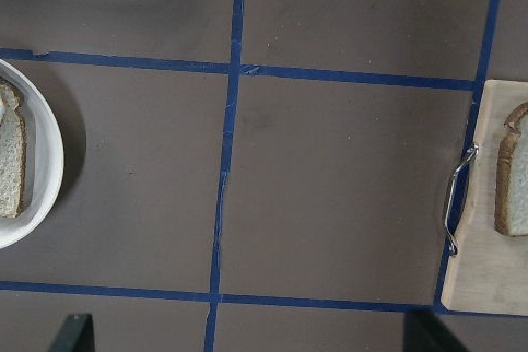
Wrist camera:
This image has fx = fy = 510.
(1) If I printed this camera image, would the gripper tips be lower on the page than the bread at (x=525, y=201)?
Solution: Yes.
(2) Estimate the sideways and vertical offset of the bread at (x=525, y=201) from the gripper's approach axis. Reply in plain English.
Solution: To line the gripper up with the bread at (x=525, y=201) in its own frame, it should move 29.2 cm right and 3.9 cm down.
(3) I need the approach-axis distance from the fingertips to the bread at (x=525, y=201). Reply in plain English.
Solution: Only counting the approach direction, the bread at (x=525, y=201) is forward of the fingertip plane by 32.6 cm.
